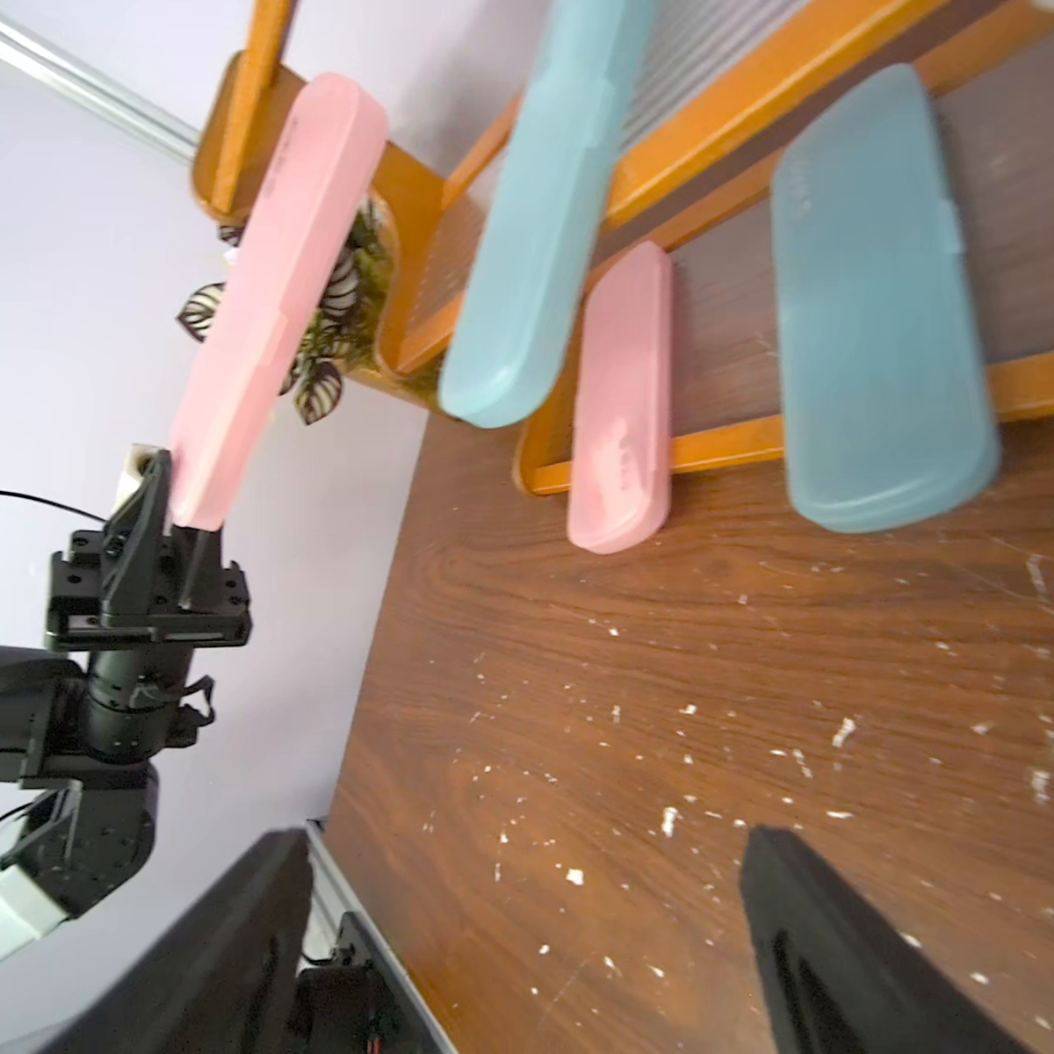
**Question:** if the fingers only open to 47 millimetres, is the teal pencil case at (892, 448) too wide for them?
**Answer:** yes

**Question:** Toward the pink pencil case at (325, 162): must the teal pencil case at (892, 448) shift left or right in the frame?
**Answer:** left

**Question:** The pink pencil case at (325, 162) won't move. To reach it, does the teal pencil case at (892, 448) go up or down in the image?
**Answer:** up

